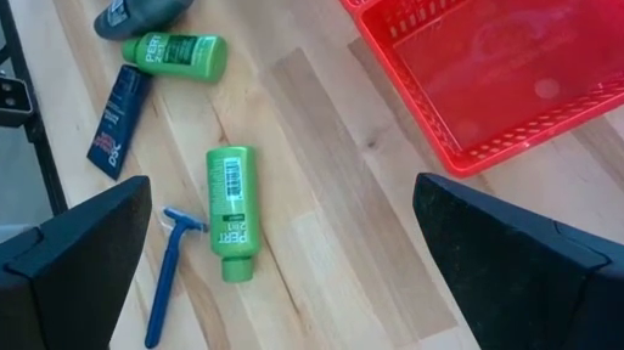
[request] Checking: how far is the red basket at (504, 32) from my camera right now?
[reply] Maybe 251 mm.
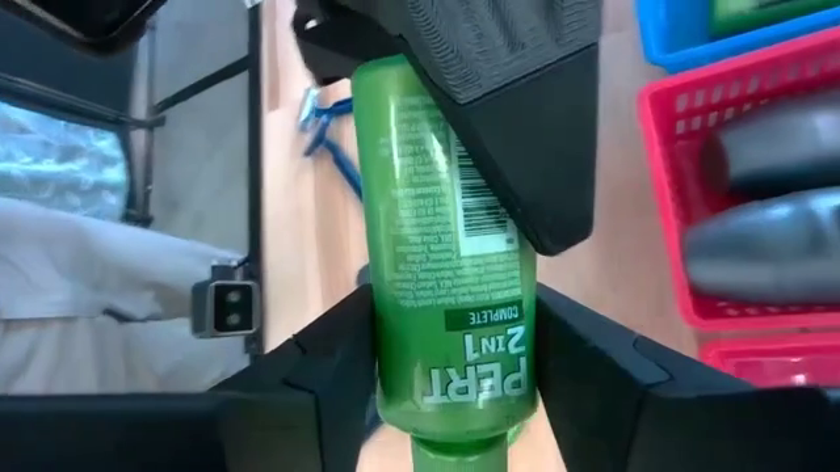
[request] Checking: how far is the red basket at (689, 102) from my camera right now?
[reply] Maybe 207 mm.
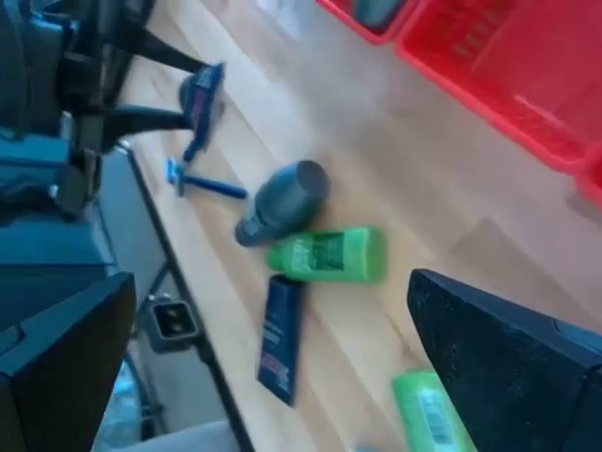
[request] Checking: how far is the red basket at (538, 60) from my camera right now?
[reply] Maybe 213 mm.
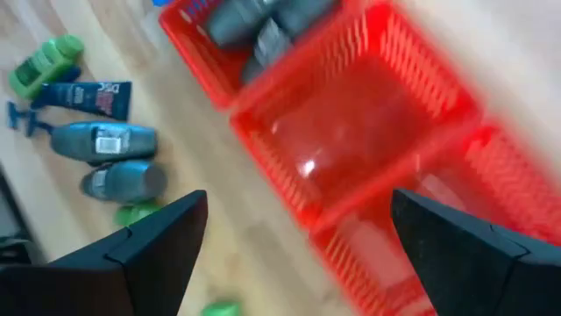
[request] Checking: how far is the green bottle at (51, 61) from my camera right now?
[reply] Maybe 334 mm.
